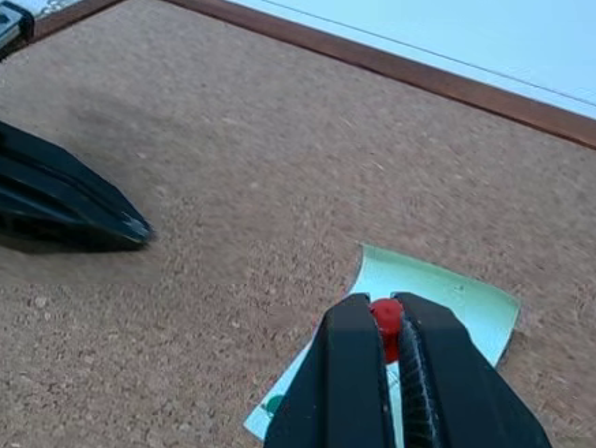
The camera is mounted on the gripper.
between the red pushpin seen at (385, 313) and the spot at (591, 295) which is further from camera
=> I think the spot at (591, 295).
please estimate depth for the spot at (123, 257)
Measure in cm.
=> It's about 18.8 cm away.
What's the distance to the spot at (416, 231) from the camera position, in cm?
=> Estimated at 18.9 cm.
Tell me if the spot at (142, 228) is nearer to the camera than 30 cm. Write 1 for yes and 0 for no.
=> 1
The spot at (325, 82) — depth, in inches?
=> Estimated at 10.3 in.
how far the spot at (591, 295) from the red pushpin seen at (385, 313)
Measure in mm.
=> 107 mm or so.
